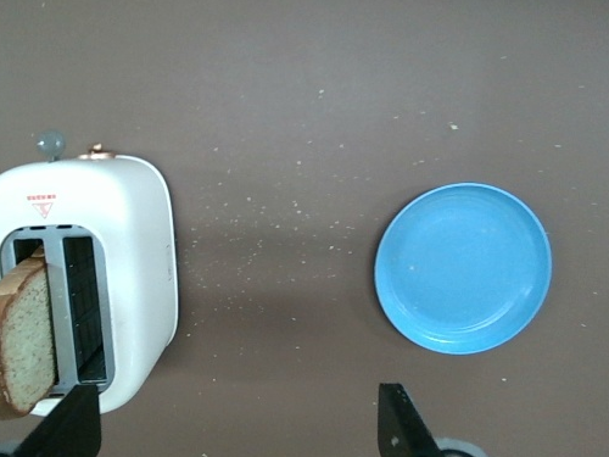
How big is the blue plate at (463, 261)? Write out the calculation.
Real size ≈ 19.7 cm
Opposite edges: (375, 268), (551, 268)
Size in pixels = 551 - 375 = 176 px
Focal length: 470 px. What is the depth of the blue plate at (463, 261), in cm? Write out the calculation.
Depth = focal length · real size / size in pixels = 470 · 19.7 / 176 = 52.6 cm
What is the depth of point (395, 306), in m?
0.54
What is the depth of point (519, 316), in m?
0.54
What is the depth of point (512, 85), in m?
0.53
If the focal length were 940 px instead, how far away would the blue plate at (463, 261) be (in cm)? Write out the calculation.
Depth = focal length · real size / size in pixels = 940 · 19.7 / 176 = 105.2 cm
